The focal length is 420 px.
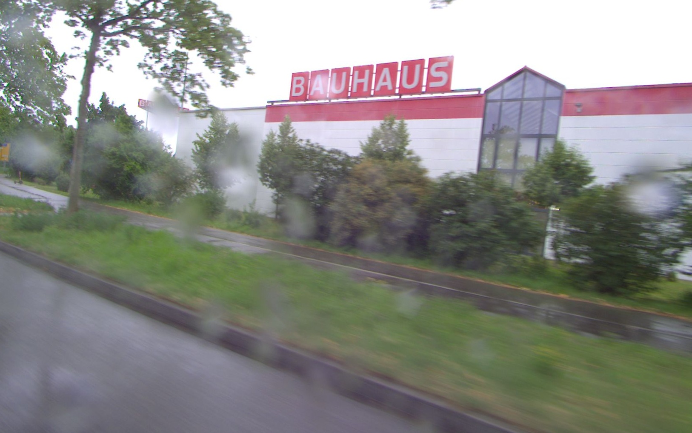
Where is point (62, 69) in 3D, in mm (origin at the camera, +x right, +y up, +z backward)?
(-16279, 8157, -23902)

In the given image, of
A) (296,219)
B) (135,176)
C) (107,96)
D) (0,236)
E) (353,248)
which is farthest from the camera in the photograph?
(107,96)

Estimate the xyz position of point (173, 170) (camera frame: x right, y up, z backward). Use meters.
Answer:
(-8.97, 2.33, -21.74)

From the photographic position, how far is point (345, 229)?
14289 mm

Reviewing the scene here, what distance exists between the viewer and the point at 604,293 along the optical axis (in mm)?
10837

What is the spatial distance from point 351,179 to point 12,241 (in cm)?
942

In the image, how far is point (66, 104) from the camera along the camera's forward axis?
21.3m

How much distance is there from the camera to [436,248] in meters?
12.8

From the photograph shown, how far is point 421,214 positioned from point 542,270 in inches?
147

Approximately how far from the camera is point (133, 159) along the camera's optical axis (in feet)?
76.4

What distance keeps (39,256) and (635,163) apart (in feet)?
79.5

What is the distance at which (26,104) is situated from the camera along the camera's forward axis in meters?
20.1

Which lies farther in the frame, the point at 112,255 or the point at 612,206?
the point at 612,206

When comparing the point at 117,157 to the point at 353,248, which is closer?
the point at 353,248

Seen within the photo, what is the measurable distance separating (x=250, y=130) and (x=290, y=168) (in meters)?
21.5

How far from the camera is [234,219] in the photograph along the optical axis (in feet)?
60.8

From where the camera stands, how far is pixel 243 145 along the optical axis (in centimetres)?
3661

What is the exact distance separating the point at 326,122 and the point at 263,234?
17.8 m

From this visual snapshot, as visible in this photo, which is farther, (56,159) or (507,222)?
(56,159)

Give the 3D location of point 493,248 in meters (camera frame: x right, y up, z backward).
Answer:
(4.04, -0.83, -11.59)

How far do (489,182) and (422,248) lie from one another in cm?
290

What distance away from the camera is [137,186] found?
2281 centimetres

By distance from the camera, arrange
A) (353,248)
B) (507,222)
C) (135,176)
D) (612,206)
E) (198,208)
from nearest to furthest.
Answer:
(612,206) → (507,222) → (353,248) → (198,208) → (135,176)
